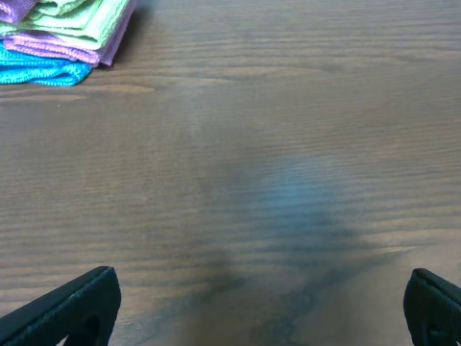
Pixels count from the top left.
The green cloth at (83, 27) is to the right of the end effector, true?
no
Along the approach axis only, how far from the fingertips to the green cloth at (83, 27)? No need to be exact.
21 cm
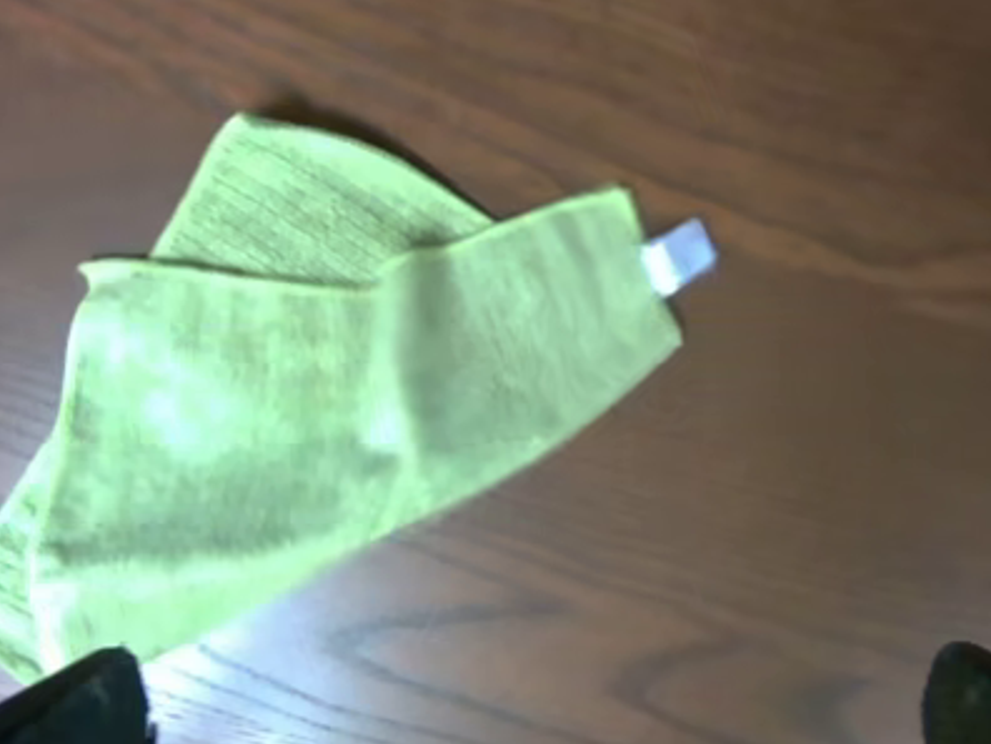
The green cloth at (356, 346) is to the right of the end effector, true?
no
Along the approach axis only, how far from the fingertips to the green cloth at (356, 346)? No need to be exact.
27 cm
